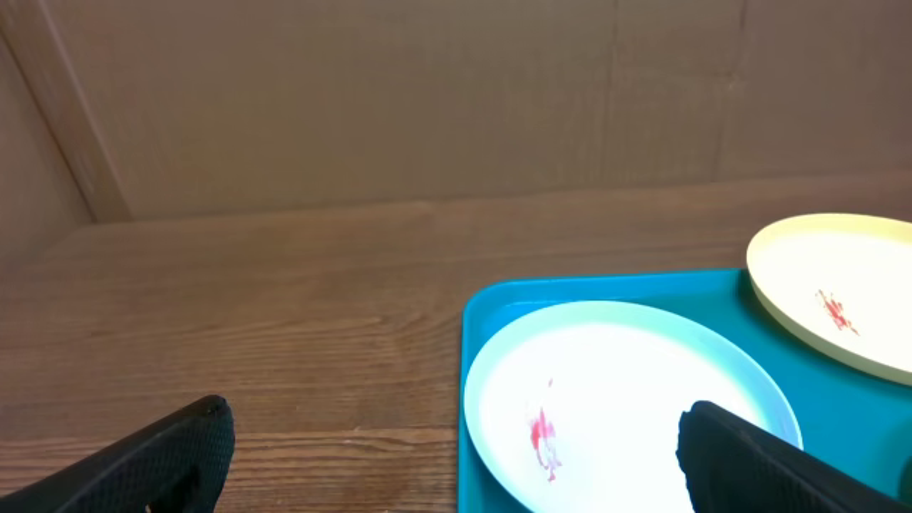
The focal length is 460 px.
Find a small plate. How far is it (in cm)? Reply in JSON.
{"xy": [590, 372], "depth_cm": 31.8}
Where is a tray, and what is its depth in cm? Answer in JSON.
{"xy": [852, 406], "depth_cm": 28.1}
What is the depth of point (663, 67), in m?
0.544
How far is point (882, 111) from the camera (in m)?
0.560
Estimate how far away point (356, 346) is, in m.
0.373
